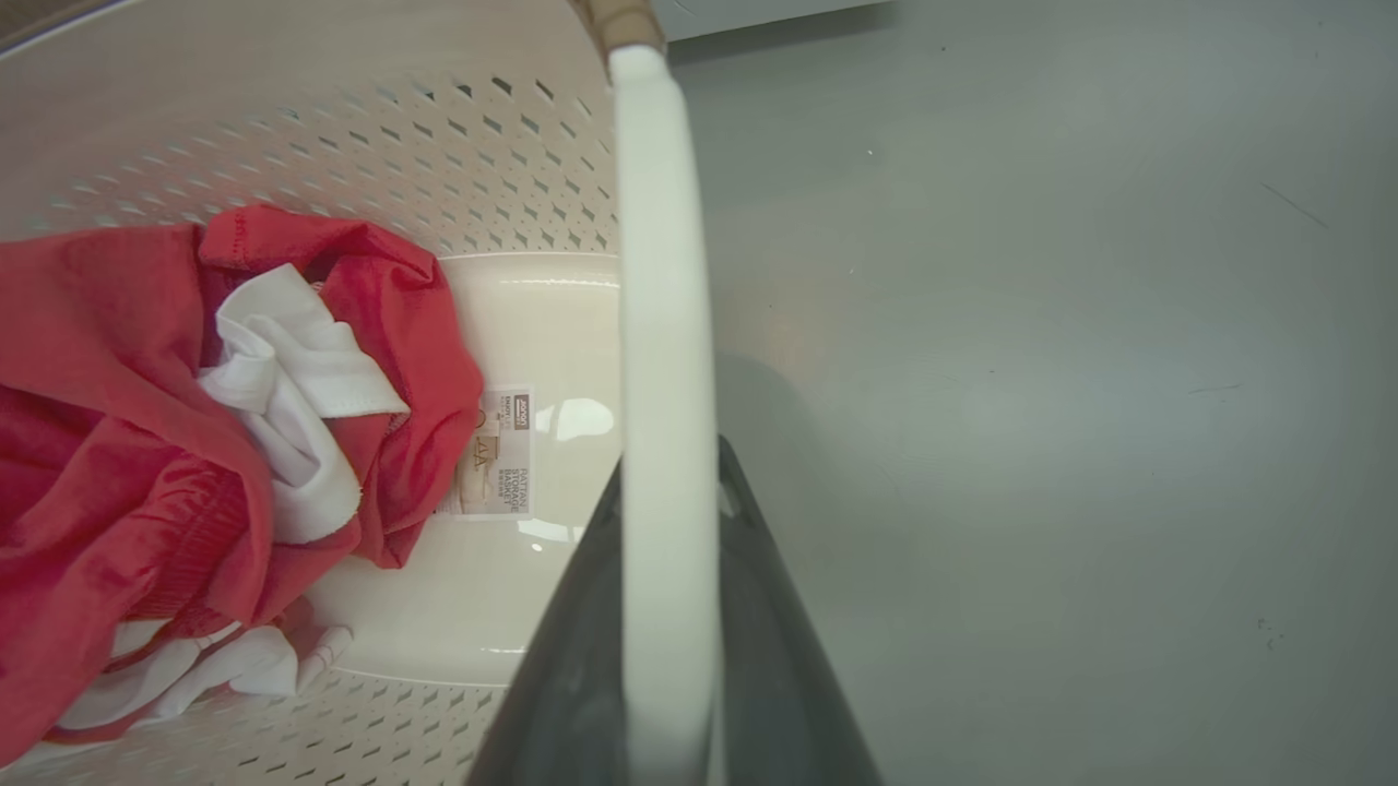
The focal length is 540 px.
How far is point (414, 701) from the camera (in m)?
0.222
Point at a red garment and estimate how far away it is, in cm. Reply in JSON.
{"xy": [133, 471], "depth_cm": 15.0}
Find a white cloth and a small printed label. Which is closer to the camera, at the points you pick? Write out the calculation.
White cloth: at (293, 374), depth ≈ 18.2 cm
Small printed label: at (493, 484), depth ≈ 23.6 cm
Depths: 18.2 < 23.6
Closer to the camera: white cloth
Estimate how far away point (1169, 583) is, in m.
0.187
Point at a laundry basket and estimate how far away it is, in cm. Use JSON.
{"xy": [468, 121], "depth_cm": 16.8}
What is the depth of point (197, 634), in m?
0.182
